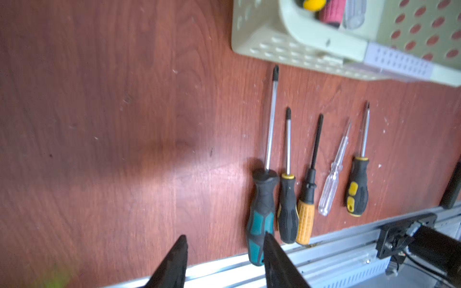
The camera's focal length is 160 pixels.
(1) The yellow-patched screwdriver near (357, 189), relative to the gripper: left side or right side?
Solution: right
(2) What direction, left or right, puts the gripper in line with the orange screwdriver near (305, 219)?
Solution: right
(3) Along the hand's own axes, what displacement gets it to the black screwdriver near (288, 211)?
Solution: right: 7.3 cm, down: 6.6 cm, forward: 7.8 cm
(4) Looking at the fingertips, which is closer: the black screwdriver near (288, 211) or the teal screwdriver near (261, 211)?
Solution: teal screwdriver
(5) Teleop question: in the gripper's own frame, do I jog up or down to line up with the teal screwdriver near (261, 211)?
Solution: down
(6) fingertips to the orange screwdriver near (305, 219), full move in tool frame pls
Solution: right: 10.2 cm, down: 8.7 cm, forward: 8.5 cm
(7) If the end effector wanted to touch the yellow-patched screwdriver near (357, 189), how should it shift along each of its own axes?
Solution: right: 19.2 cm, down: 7.2 cm, forward: 12.2 cm
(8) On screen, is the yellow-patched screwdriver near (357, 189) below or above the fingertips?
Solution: above
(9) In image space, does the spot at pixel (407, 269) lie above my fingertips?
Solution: no
